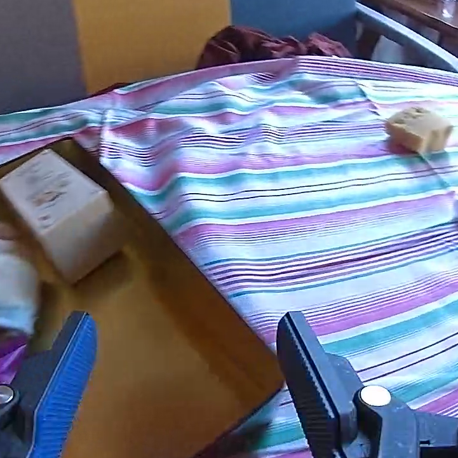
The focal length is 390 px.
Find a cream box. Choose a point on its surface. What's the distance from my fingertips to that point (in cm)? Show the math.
Where the fingertips would meet: at (185, 315), depth ≈ 13.1 cm
Cream box: at (61, 213), depth ≈ 24.0 cm
Forward = object depth - fingertip depth = 24.0 - 13.1 = 10.9 cm
Right of the fingertips ≈ -7.9 cm
Down from the fingertips ≈ -3.5 cm
Distance = √(forward² + right² + down²) = √(10.9² + (-7.9)² + (-3.5)²) = 13.9 cm
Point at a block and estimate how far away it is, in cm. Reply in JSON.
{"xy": [417, 128], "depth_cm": 36.7}
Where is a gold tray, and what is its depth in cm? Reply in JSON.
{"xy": [144, 330], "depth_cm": 24.2}
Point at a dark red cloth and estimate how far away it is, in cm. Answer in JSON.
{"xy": [271, 44], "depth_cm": 66.1}
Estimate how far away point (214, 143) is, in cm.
39.2
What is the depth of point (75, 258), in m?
0.252
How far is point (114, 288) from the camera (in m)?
0.267
